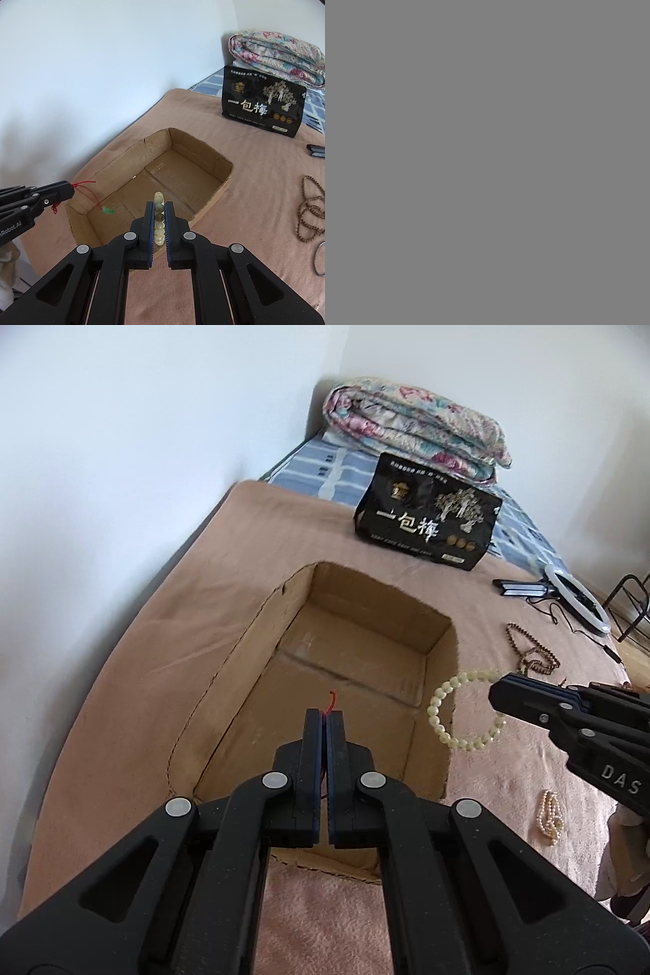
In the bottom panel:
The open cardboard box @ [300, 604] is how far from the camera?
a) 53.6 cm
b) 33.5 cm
b)
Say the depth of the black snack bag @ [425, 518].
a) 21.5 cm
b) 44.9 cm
b)
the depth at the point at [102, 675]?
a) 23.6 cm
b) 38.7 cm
a)
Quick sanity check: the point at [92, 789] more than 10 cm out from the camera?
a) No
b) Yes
b)
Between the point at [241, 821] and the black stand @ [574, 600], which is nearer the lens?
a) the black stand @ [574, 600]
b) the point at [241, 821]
b)
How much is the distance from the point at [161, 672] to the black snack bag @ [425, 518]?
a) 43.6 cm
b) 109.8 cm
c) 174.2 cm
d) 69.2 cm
a)
